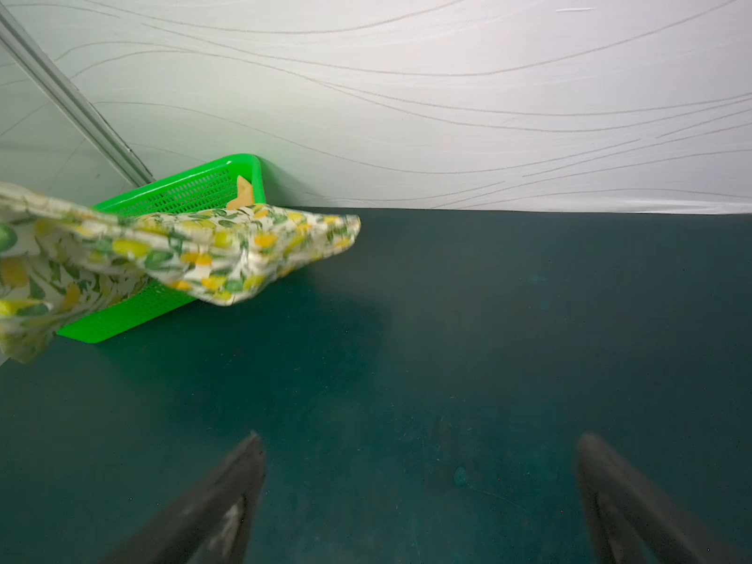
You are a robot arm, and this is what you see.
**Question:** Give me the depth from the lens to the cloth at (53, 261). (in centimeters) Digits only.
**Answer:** 21.5

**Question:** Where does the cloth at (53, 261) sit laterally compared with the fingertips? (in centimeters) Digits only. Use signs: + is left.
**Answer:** +24.5

